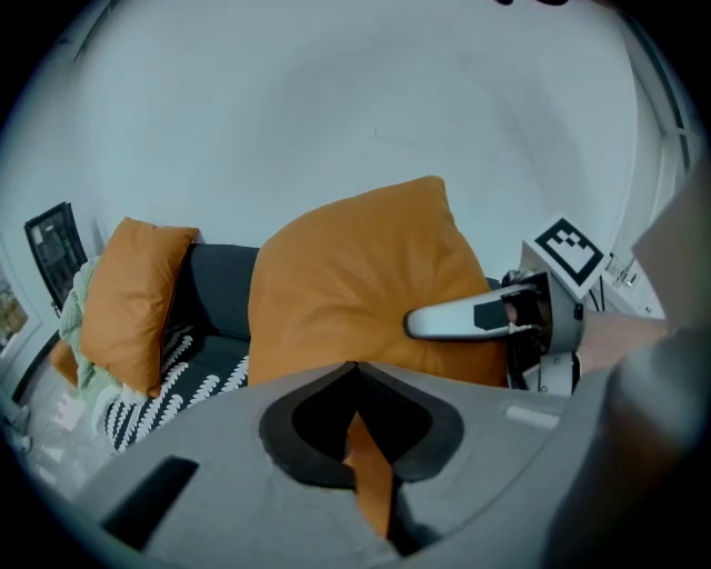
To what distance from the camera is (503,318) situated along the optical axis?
0.095 meters

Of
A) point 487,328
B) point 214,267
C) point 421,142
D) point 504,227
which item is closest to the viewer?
point 487,328

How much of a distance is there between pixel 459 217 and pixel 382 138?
25.4cm

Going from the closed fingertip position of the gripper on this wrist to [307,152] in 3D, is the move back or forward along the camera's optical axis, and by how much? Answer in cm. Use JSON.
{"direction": "forward", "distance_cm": 20.1}

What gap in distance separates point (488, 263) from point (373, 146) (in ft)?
1.423

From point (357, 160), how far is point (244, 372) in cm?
62.8

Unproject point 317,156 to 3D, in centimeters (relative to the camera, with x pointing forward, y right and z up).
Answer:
(31.4, -8.8, 27.9)

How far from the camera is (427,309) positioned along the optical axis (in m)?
0.122

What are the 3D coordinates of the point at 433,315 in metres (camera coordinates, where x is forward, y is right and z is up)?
(0.119, 0.058, -0.025)

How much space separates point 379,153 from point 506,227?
1.244 feet

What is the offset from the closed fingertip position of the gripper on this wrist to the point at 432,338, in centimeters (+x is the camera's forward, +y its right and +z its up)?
(0.6, 4.9, 1.1)

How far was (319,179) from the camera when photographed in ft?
1.122

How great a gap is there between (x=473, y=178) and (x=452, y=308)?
381 millimetres

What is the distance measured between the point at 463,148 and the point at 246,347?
31.96 inches

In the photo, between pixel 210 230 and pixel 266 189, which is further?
pixel 210 230

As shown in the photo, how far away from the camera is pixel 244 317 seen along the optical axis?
0.451 m

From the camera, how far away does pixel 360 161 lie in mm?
317

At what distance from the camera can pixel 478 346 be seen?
0.114 m

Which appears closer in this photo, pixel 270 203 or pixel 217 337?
pixel 270 203

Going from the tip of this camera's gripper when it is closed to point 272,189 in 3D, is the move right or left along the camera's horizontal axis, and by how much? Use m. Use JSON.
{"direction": "left", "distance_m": 0.215}

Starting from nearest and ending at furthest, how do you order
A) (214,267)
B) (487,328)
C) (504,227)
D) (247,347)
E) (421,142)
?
(487,328) < (421,142) < (504,227) < (214,267) < (247,347)

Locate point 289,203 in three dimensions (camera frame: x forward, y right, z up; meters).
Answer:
(0.374, -0.166, 0.193)

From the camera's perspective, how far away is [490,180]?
0.301m

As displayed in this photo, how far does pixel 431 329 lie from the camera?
4.60 inches

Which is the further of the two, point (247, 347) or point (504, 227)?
point (247, 347)

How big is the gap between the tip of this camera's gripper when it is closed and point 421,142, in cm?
41.2

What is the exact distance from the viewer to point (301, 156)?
31.5 cm
